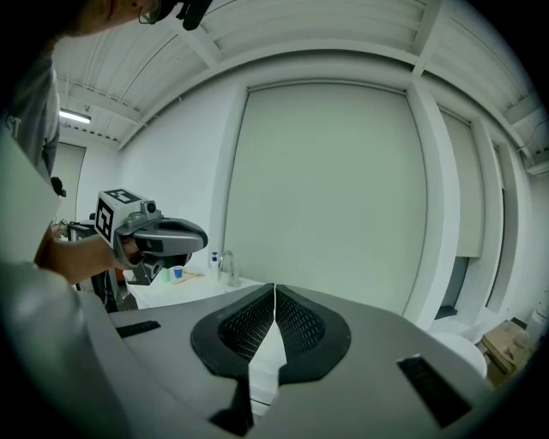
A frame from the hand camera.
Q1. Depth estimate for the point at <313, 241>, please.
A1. 797 mm

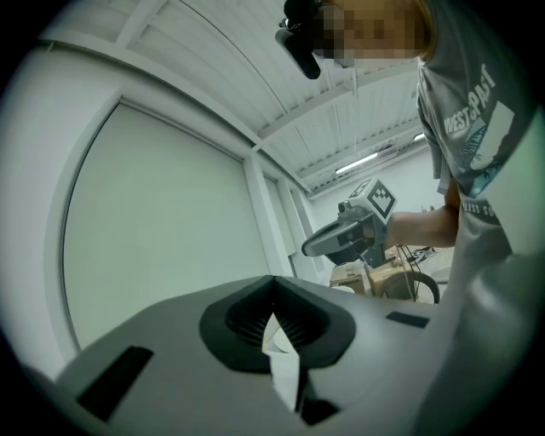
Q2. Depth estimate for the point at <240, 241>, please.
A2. 1134 mm

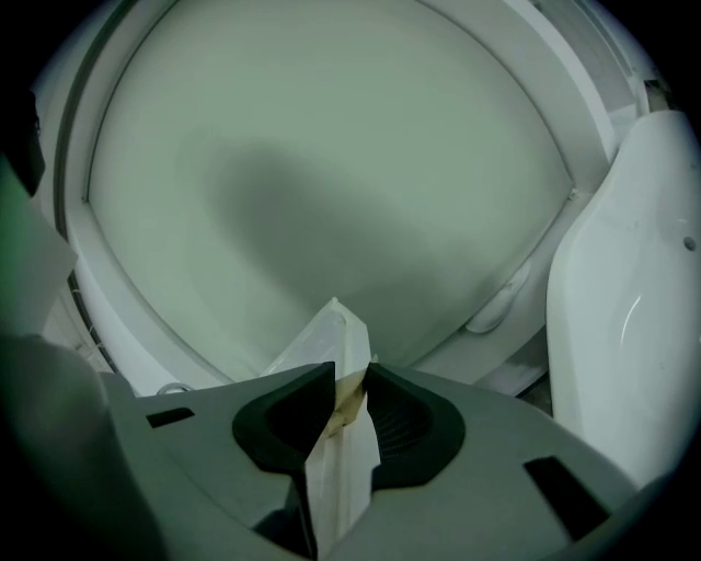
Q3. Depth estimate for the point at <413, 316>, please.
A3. 411 mm

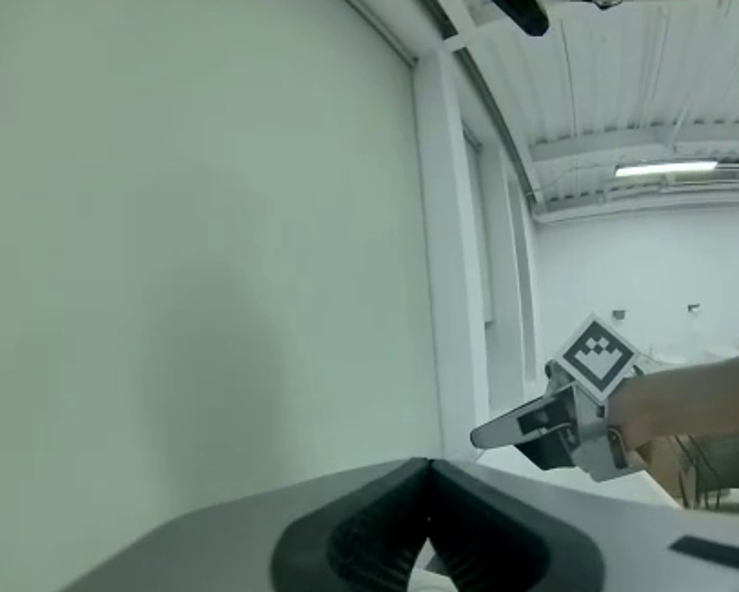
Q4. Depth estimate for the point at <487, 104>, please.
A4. 1686 mm

